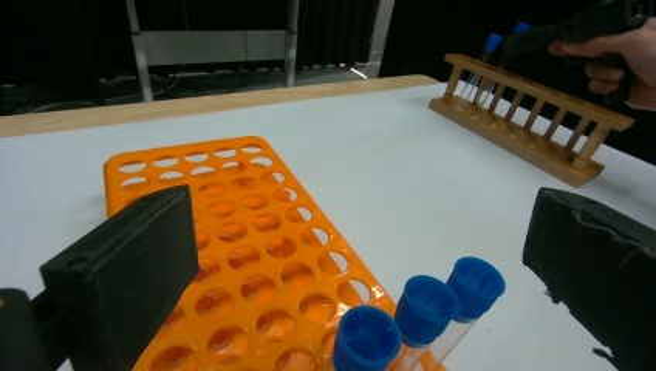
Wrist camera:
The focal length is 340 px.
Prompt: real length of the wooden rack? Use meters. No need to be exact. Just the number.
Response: 0.22

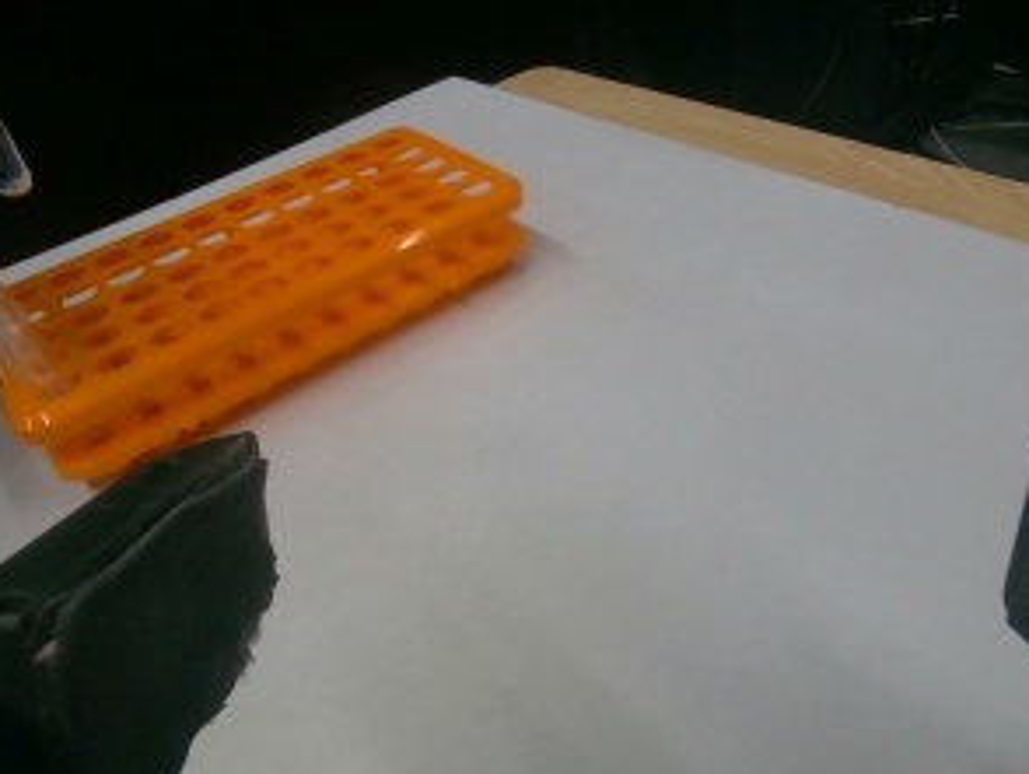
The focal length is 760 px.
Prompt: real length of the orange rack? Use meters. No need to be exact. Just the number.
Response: 0.24

